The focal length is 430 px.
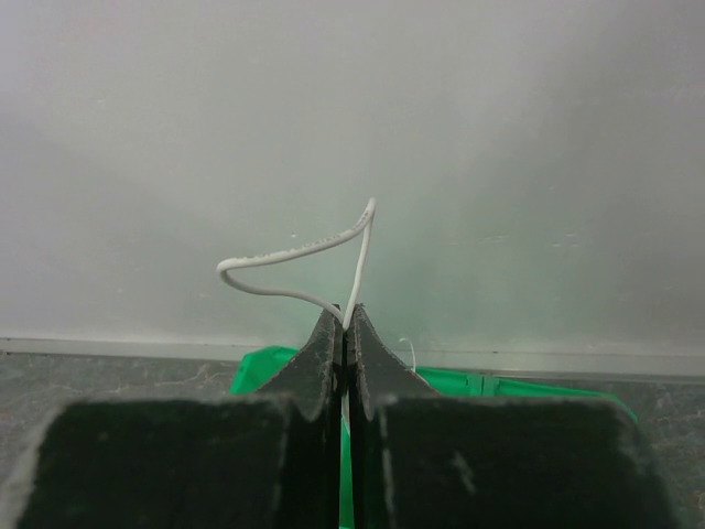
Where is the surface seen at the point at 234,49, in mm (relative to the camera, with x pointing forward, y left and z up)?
(256, 70, 129)

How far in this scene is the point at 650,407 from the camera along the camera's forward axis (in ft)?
1.38

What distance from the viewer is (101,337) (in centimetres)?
61.9

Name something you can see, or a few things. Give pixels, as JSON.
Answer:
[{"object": "white cable", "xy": [294, 255]}]

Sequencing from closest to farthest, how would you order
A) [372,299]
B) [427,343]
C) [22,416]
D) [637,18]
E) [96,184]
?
[637,18], [96,184], [372,299], [427,343], [22,416]

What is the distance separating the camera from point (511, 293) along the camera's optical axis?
0.41 m

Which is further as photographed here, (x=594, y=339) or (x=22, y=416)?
(x=22, y=416)

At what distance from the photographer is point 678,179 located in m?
0.29

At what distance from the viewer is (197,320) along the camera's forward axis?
541mm

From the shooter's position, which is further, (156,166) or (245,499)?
(156,166)

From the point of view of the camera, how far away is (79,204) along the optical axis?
38.9 cm

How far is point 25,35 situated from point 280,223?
0.21 m

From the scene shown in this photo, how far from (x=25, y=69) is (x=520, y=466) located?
14.64 inches

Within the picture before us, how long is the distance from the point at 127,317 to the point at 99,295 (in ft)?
0.17

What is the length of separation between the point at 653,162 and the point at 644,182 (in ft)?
0.06

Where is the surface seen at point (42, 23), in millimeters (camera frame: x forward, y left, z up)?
(259, 187, 146)

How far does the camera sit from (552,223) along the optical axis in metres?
0.33

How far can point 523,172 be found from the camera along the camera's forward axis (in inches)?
11.80
